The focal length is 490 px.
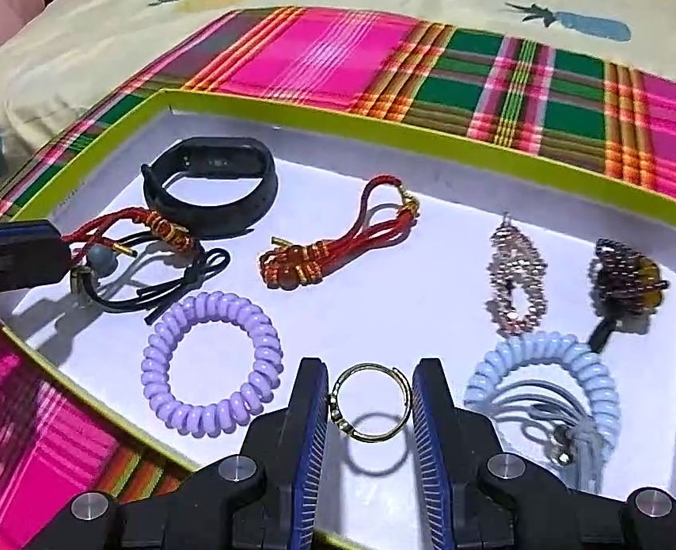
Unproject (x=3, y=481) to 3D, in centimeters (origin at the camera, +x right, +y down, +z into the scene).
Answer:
(-12.9, 8.0, 14.2)

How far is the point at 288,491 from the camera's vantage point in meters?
0.08

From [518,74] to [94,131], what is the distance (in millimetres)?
277

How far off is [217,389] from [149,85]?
0.812 ft

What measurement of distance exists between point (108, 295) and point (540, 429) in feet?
0.57

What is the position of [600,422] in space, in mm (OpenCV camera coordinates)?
(82, 48, 133)

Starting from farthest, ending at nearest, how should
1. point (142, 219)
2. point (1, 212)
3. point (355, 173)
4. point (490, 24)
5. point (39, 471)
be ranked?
point (490, 24)
point (1, 212)
point (355, 173)
point (142, 219)
point (39, 471)

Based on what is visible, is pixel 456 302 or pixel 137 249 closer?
pixel 456 302

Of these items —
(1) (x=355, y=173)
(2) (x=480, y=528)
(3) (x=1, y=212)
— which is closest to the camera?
(2) (x=480, y=528)

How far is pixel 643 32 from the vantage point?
0.49 metres

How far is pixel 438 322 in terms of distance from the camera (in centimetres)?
17.2

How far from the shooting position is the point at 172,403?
154mm

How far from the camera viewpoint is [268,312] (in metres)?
0.18

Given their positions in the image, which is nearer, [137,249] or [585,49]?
[137,249]

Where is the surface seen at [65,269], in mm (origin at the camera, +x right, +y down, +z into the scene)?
(-102, -1, 162)

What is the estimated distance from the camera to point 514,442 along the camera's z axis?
0.441 ft

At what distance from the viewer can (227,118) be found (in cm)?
23.5

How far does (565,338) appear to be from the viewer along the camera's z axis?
0.15 m

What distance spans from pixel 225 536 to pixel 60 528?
0.091 feet

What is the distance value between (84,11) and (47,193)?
2.338ft

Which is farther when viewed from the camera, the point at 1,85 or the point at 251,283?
the point at 1,85

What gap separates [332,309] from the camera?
180 mm

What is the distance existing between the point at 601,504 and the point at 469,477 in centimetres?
2.5
